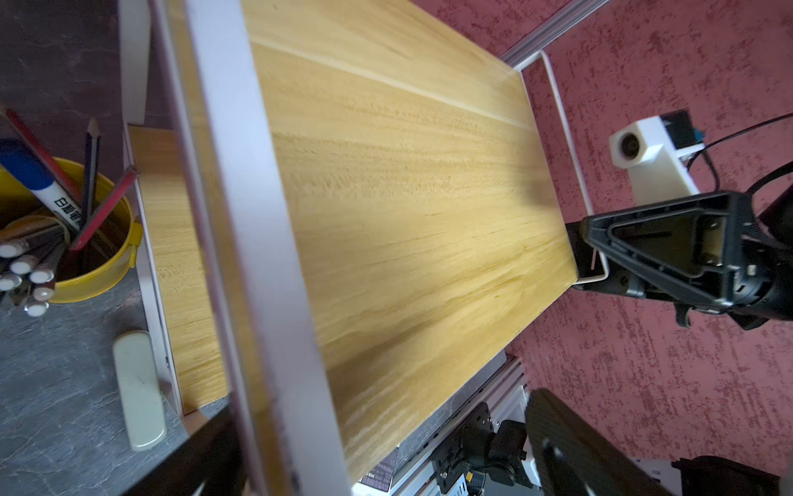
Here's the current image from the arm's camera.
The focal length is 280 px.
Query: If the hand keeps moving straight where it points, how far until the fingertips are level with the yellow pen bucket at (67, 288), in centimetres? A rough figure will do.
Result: Around 12 cm forward.
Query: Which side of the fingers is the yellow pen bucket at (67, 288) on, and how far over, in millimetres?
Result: Probably 252 mm left.
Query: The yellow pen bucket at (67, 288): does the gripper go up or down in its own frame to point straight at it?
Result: Move the gripper down.
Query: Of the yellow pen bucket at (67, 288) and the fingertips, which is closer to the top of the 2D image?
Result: The yellow pen bucket at (67, 288) is nearer the top of the 2D image than the fingertips.
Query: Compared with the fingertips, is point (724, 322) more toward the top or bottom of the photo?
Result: Point (724, 322) is closer to the top edge than the fingertips.
